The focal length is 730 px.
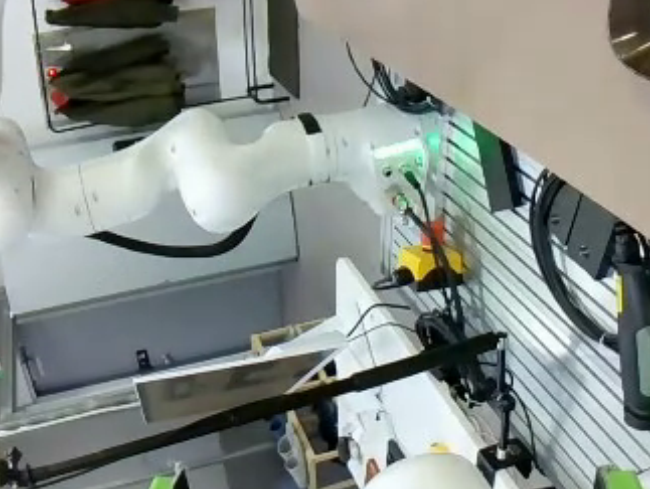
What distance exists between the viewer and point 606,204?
21.45 inches

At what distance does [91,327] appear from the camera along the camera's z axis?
15.367 feet

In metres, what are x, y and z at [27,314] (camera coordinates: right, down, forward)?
(-1.955, 0.439, 4.498)

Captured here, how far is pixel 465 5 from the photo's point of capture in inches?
27.20

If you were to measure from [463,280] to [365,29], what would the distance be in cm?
43.2

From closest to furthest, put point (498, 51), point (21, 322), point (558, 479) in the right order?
1. point (498, 51)
2. point (558, 479)
3. point (21, 322)

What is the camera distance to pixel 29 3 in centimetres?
359.0

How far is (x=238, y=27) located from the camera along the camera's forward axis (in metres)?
4.140

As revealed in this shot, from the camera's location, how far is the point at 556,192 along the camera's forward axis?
83.1cm

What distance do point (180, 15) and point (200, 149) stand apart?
10.730 feet

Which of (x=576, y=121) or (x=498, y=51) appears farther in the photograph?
(x=498, y=51)

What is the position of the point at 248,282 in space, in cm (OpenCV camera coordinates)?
(-51.6, 25.4, 488.3)

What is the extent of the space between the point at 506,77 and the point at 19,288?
4256 mm

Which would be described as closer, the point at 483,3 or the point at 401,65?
the point at 483,3

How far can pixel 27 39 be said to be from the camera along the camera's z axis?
368.0 cm

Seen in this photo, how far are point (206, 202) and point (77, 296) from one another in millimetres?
3748

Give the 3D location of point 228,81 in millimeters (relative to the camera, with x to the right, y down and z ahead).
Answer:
(-587, -980, 4300)

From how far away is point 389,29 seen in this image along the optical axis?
87.6 centimetres

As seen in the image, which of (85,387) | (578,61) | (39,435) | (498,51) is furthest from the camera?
(85,387)

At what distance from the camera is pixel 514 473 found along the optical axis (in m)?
1.021

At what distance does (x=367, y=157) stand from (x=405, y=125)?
0.081m

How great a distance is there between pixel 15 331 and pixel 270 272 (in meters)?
1.749

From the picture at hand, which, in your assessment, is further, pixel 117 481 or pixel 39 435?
pixel 39 435
